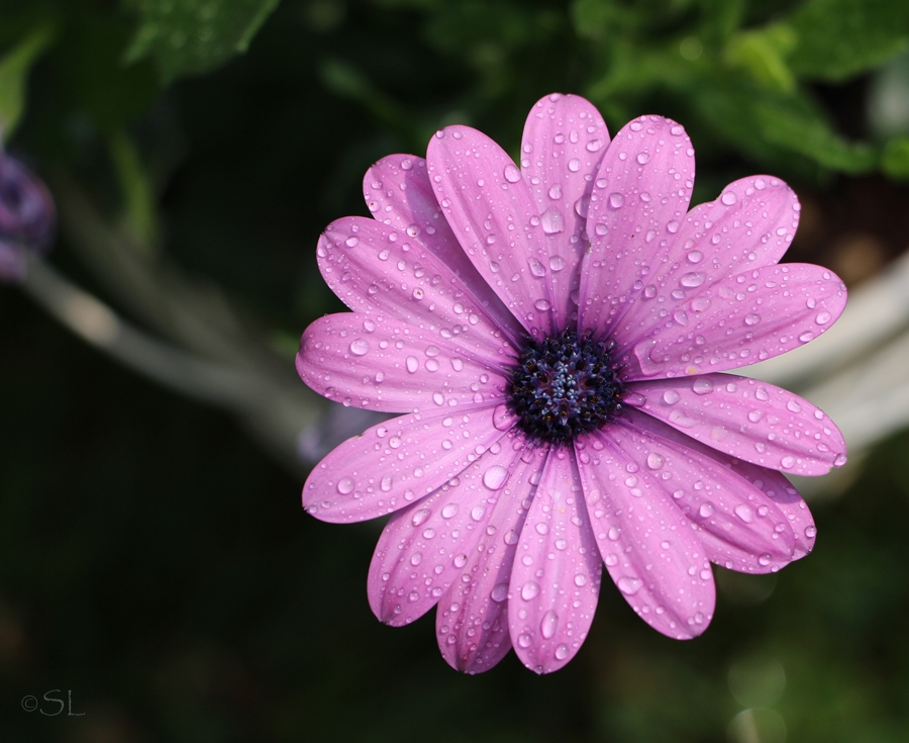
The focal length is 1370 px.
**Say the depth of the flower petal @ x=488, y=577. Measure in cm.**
approximately 13.9 cm

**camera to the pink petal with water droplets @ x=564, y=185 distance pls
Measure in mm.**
approximately 140 mm

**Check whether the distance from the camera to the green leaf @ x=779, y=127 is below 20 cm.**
yes

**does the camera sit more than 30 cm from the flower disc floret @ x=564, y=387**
no

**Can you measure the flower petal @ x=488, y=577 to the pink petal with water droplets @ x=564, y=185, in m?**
approximately 0.041 m

